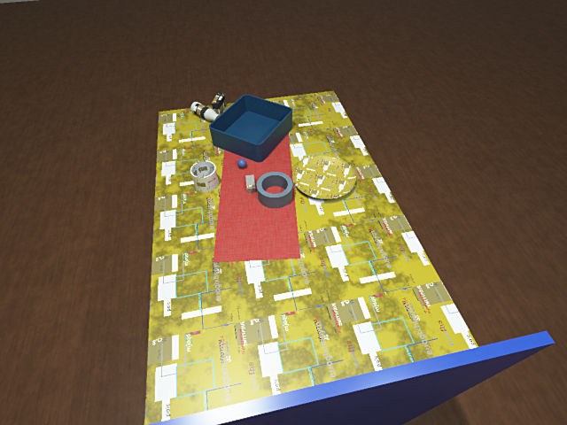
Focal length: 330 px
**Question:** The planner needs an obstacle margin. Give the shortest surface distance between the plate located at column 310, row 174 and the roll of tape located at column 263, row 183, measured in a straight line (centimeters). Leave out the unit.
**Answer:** 1.3

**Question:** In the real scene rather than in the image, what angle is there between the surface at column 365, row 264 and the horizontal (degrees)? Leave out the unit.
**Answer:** 0

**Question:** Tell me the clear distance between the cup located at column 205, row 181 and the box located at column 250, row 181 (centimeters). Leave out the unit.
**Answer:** 8.5

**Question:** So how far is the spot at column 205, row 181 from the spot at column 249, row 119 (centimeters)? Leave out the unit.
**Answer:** 37.5

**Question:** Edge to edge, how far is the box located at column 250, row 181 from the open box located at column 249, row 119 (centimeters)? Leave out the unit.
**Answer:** 7.9

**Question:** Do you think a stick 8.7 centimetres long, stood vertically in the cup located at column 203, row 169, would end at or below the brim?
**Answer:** no

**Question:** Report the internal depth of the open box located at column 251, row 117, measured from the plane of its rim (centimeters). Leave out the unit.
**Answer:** 6.8

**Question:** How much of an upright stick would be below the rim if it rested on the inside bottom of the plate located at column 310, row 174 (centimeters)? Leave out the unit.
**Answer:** 1.6

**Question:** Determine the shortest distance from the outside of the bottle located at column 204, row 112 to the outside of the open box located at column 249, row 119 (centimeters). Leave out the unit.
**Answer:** 4.1

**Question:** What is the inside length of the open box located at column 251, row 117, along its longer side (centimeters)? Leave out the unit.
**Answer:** 22.1

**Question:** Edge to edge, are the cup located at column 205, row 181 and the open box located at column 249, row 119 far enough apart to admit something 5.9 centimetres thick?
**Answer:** yes

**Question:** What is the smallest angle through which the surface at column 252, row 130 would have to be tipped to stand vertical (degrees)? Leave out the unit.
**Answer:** 90

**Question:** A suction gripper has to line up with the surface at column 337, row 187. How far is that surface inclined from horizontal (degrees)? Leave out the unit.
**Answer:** 1

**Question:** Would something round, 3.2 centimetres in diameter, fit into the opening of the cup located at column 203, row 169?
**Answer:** yes

